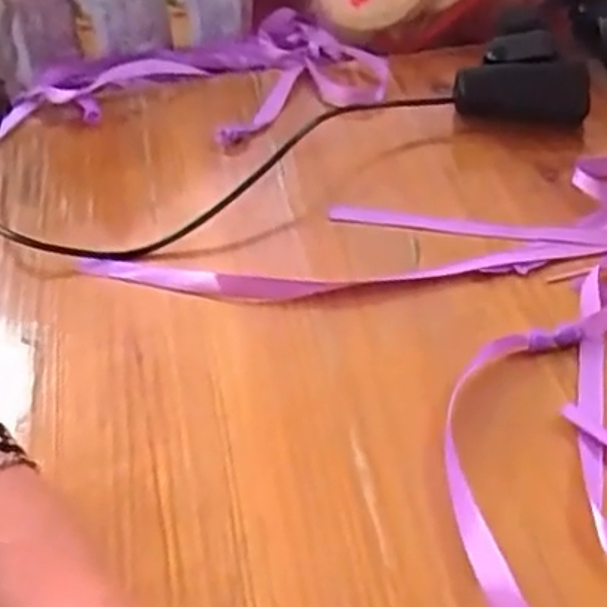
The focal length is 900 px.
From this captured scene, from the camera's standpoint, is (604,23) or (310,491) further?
(604,23)

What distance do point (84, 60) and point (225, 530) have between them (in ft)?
1.19

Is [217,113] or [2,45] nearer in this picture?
[217,113]

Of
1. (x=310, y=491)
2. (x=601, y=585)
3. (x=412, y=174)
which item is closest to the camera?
(x=601, y=585)

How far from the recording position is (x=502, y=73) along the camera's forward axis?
1.546 feet

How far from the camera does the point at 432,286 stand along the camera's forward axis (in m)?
0.39

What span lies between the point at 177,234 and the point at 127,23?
0.20 m

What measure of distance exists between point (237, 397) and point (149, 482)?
44 mm

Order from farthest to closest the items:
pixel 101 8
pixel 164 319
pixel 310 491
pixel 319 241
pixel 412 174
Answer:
pixel 101 8 > pixel 412 174 > pixel 319 241 > pixel 164 319 > pixel 310 491

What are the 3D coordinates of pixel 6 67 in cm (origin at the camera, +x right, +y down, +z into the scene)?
(-18.2, -14.7, 57.3)

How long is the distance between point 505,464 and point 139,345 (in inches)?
5.94

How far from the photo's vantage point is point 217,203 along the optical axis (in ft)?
1.42

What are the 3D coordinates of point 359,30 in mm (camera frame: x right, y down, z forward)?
(36, -177, 573)

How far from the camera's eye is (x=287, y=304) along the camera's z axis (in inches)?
15.31

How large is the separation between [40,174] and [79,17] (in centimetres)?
13.3

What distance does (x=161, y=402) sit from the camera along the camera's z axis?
0.35 meters

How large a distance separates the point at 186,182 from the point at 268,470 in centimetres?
17.9

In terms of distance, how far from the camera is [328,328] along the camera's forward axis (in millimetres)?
374

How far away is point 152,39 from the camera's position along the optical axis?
57.9 centimetres

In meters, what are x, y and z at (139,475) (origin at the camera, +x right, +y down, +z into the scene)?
(-0.057, 0.060, 0.329)

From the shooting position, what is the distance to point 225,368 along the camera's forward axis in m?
0.36

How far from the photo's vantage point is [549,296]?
0.38 metres

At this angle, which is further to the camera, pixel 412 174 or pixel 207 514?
pixel 412 174
